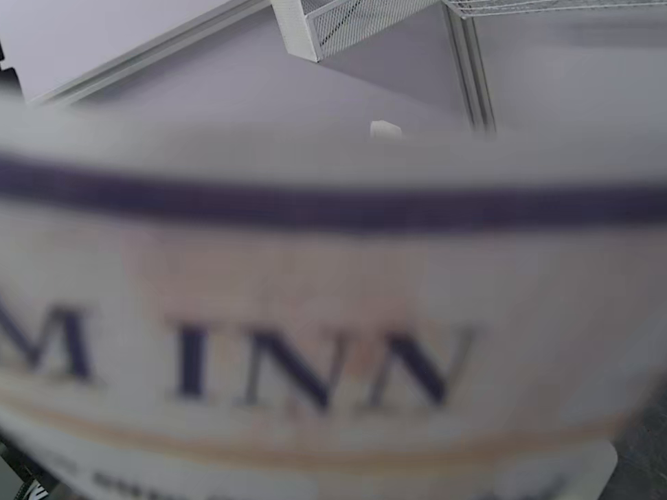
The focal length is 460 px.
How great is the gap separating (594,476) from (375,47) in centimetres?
62.1

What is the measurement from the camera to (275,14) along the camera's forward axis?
0.67 meters

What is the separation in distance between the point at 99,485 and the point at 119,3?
726mm

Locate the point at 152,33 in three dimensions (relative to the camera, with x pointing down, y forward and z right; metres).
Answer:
(-0.303, 0.637, -0.272)

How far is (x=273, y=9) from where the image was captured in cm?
68.8

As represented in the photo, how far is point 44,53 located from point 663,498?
2.612ft

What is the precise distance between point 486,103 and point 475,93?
0.03 metres

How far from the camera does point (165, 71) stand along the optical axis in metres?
0.67

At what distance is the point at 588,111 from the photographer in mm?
672

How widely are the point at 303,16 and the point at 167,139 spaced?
0.61m

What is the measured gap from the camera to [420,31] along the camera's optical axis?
799 mm

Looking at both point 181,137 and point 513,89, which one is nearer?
point 181,137

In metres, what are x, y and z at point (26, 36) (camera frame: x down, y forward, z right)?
(-0.283, 0.575, -0.437)

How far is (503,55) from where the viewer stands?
769mm

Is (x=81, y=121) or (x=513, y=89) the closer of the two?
(x=81, y=121)

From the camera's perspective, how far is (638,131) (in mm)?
621

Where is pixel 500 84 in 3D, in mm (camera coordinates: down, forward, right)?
(-258, 806, 267)

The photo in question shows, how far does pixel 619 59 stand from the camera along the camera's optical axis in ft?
1.96

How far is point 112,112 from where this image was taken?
0.65 metres

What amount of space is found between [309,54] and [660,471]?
1.723 ft
